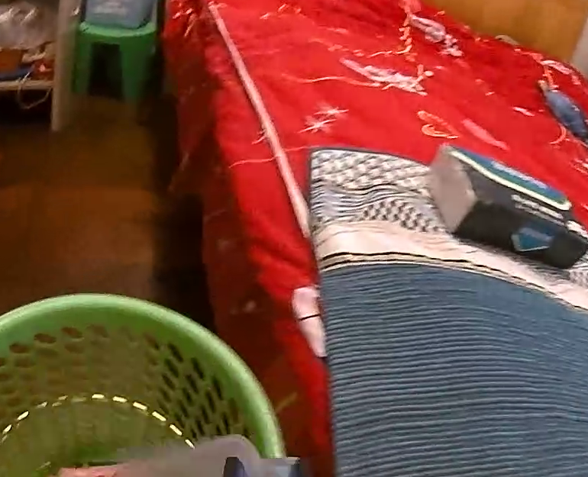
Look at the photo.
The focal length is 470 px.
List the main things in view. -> Bed, red cover, striped cloth, box, basket, stool
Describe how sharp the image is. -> The image is somewhat soft and blurry, with little fine detail.
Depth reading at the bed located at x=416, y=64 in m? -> about 1.005 metres
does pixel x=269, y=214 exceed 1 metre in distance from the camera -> no
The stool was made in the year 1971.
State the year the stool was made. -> The stool was made in 1971.
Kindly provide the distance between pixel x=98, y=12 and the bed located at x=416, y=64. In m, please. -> about 1.081 metres
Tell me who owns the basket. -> I can't tell who owns the basket from a photo.
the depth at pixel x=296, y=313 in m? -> about 0.339 metres
